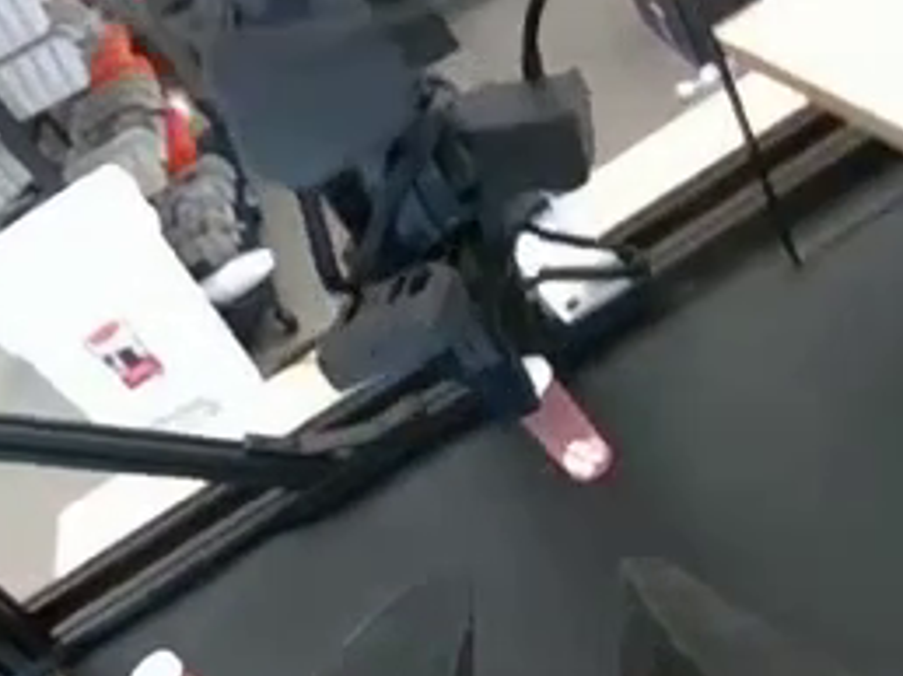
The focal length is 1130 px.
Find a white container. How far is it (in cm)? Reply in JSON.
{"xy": [71, 285], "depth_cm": 234.4}
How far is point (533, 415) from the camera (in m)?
0.51
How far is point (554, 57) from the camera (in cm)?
329.8
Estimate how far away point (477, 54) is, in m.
3.59
